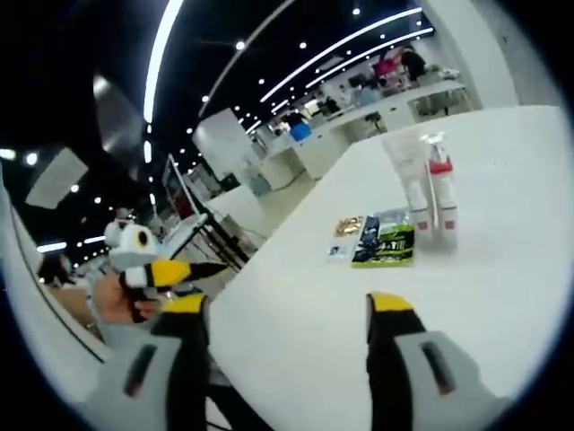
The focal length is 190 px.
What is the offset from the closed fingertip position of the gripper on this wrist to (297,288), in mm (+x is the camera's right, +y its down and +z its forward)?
(6, 95, 229)

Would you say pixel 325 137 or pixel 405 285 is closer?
pixel 405 285

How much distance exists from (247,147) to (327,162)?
2516mm

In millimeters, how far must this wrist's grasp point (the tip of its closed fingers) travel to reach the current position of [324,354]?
166

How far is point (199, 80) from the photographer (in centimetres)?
253.0

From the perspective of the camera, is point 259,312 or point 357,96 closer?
point 259,312

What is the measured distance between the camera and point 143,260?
8.40 inches

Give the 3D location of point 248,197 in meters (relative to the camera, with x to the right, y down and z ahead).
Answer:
(-0.454, -0.180, 2.118)

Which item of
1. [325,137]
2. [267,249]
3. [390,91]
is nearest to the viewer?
[267,249]

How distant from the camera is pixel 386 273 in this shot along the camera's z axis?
0.866 ft

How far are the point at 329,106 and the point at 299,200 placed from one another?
12.814ft

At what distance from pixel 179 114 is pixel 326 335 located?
4509 millimetres

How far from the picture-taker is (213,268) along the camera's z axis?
23.5cm

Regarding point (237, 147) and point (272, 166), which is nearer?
point (272, 166)

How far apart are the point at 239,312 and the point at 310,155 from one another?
108.06 inches

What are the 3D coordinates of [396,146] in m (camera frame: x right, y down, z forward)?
(0.151, -0.094, 0.220)

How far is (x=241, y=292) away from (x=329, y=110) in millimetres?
5795

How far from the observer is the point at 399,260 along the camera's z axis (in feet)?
0.858

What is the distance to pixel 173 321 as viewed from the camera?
0.070 meters

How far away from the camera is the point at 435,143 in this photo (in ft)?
0.597

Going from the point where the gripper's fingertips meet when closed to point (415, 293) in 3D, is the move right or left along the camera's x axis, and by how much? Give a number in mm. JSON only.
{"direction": "right", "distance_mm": 166}

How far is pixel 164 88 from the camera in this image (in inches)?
82.29

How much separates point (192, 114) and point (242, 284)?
178.08 inches

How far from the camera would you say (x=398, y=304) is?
0.078 m

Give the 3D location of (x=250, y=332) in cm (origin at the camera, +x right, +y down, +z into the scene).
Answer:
(-7.4, 23.4, 31.1)

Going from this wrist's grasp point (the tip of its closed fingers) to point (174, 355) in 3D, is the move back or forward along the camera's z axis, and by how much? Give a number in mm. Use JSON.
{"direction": "back", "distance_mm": 80}

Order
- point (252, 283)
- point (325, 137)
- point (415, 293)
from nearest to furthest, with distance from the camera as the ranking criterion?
point (415, 293) → point (252, 283) → point (325, 137)
